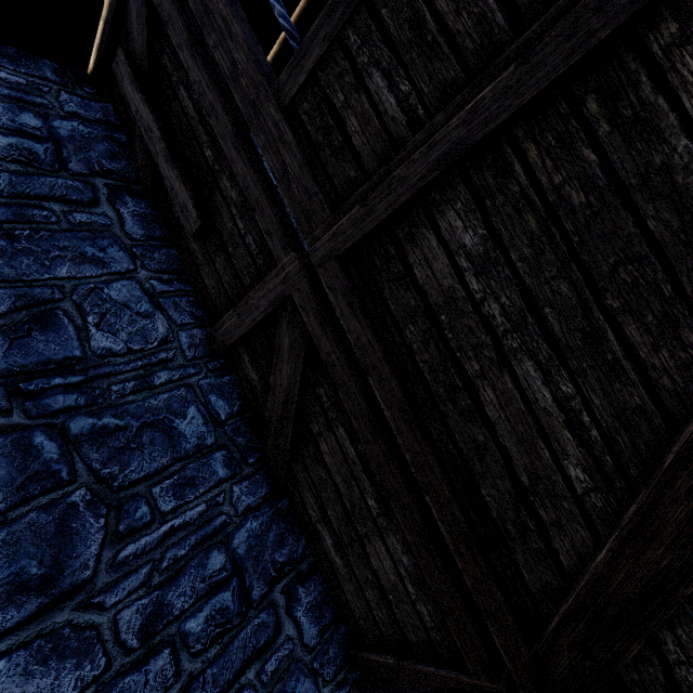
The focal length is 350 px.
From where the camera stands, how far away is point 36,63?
118 inches

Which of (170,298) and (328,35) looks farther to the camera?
(170,298)

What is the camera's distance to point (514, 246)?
1.57m

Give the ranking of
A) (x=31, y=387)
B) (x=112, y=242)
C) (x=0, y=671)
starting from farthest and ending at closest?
(x=112, y=242)
(x=31, y=387)
(x=0, y=671)

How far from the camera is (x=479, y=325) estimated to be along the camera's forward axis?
174 cm

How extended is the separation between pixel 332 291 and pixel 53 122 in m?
2.91

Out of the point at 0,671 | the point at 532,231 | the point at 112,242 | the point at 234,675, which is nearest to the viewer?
the point at 532,231

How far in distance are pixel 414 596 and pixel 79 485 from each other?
2277mm

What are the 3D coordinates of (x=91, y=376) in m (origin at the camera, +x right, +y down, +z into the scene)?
(-1.74, 0.20, 2.37)

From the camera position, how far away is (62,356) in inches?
90.4

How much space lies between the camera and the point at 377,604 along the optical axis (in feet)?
8.60

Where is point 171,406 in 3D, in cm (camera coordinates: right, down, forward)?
(-134, 46, 265)

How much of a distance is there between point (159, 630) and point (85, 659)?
0.37m

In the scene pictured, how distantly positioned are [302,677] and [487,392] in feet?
8.36

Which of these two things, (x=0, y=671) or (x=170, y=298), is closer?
(x=0, y=671)

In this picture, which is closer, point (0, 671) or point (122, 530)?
point (0, 671)

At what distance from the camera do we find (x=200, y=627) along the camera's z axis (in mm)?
2242

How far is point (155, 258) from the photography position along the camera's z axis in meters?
3.05

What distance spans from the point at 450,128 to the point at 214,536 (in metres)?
2.91

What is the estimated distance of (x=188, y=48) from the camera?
7.96 ft

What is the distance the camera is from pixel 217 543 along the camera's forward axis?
2.50 metres

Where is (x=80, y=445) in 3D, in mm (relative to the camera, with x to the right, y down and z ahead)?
(-1674, 624, 2182)

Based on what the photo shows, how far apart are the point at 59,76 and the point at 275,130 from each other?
2566 millimetres
